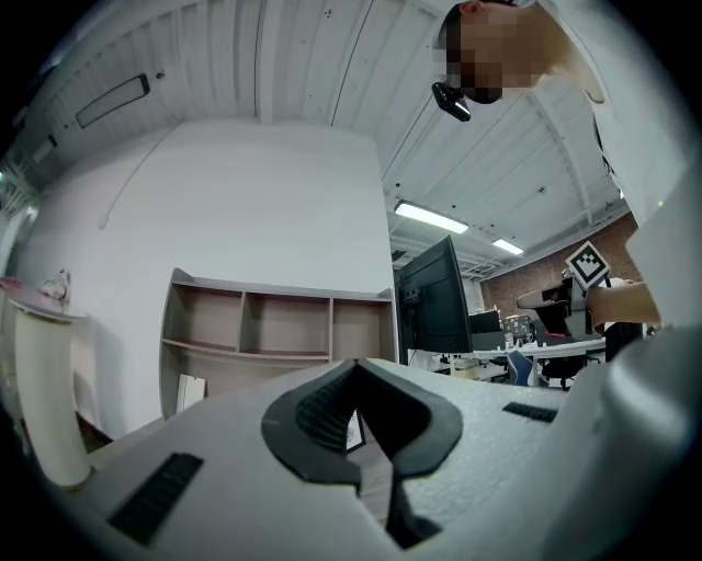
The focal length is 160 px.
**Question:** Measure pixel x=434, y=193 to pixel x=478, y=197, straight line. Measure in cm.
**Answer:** 77.8 cm.

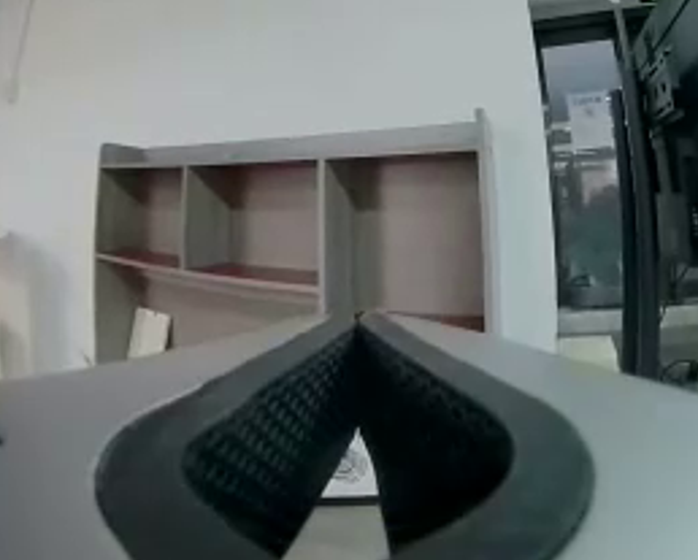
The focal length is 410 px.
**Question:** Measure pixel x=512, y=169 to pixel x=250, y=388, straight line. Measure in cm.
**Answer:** 65.4 cm.

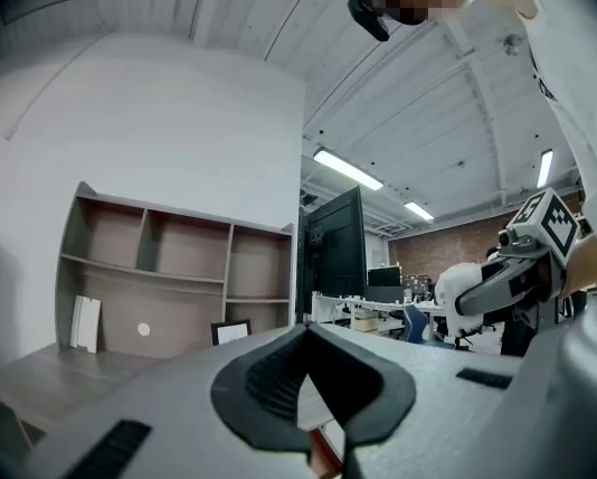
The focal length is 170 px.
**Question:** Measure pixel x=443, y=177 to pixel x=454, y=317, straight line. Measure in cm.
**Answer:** 381.1 cm.

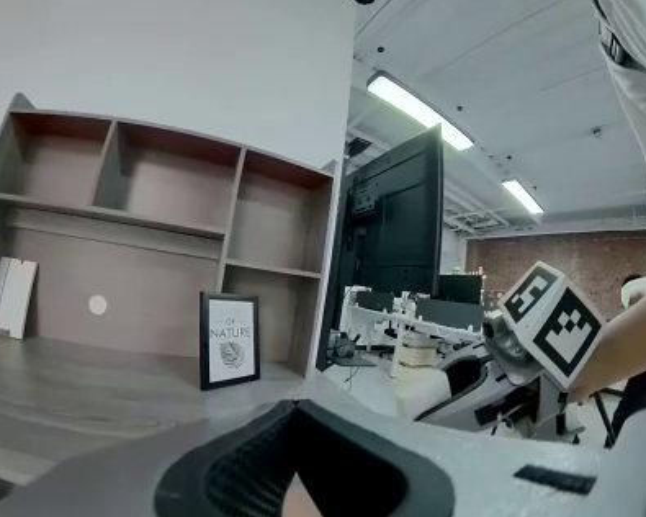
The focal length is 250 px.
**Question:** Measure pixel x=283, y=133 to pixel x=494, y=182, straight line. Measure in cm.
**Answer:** 363.6 cm.

